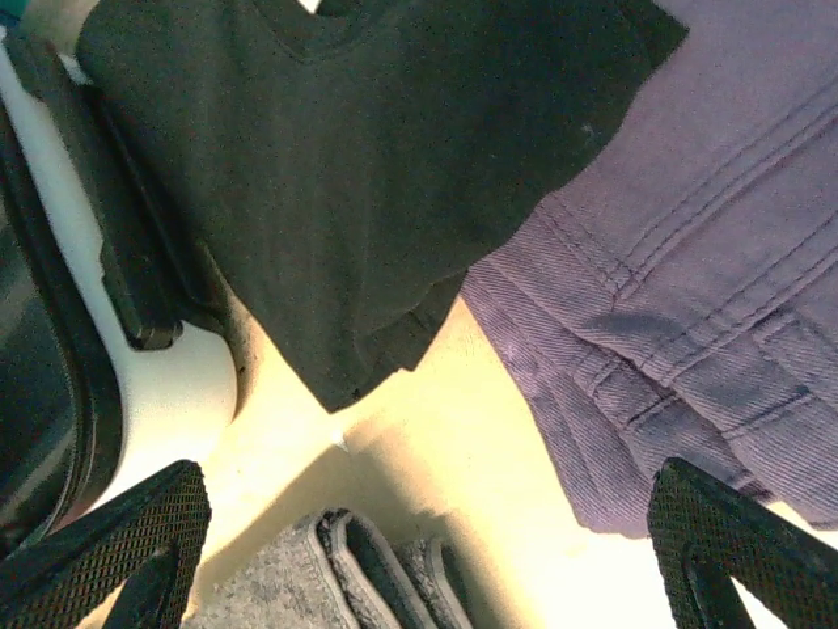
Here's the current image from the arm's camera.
Because of the purple garment at pixel column 659, row 308, which side of the frame is the safe lane, left or right?
Answer: left
From the middle of the image, which direction, right or left, should a sideways sweep go so that it reaches the border having never met the purple garment at pixel column 659, row 308?
Answer: left
